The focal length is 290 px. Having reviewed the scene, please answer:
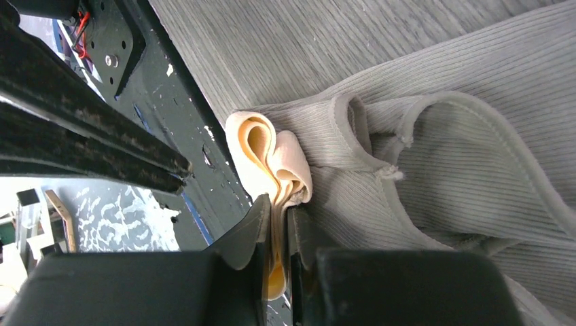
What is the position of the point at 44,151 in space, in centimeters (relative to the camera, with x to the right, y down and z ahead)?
(-5.5, -0.3, 6.7)

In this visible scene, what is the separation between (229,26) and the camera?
0.166 m

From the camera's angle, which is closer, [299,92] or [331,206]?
[331,206]

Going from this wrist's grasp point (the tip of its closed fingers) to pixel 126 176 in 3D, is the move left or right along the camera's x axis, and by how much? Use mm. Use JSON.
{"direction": "left", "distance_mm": 41}

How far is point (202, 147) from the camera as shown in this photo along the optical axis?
20.5 centimetres

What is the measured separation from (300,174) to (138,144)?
0.199 ft

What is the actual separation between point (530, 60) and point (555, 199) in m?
0.040

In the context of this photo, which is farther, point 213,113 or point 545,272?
point 213,113

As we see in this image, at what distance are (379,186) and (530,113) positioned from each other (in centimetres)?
4.8

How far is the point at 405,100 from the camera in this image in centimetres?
9.7

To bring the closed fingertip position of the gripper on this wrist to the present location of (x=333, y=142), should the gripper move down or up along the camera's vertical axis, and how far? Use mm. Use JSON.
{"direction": "up", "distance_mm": 27}

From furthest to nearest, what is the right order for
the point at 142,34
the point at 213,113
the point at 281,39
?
1. the point at 142,34
2. the point at 213,113
3. the point at 281,39

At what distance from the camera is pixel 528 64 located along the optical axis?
0.279 feet

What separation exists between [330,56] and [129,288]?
4.91 inches

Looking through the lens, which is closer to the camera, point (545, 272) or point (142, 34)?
point (545, 272)

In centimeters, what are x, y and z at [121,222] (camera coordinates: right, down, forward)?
(-17.6, 6.0, 31.6)

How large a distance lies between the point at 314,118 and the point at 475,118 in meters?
0.055

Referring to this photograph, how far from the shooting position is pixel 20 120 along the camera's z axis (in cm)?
6.4

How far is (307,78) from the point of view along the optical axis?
0.142 meters

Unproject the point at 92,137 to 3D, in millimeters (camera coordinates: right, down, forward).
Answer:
(-49, -7, 74)

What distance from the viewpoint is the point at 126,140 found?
0.079m

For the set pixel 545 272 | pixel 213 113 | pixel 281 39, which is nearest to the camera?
pixel 545 272

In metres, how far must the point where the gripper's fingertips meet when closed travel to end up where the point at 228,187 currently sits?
0.058

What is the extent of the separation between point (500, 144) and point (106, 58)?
28.5cm

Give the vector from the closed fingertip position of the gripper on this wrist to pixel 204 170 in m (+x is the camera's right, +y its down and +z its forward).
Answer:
(-0.053, -0.016, 0.059)

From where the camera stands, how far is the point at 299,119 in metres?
0.128

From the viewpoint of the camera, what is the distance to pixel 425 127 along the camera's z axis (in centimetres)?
9.7
